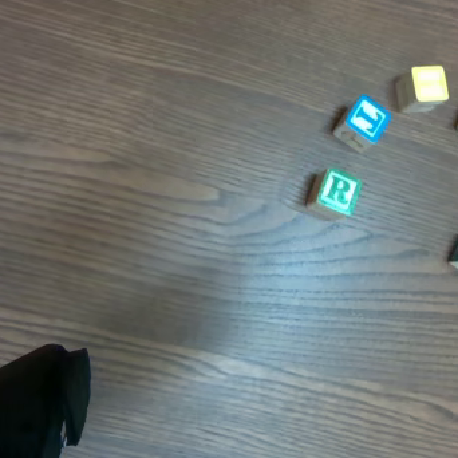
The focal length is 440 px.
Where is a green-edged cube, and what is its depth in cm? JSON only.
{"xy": [336, 188], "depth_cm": 33.3}
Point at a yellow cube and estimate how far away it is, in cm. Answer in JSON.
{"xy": [422, 83], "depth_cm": 36.0}
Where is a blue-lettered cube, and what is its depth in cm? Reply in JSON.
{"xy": [363, 125], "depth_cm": 34.4}
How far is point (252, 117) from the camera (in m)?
0.359
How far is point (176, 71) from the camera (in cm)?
35.0
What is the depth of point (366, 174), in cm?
37.4
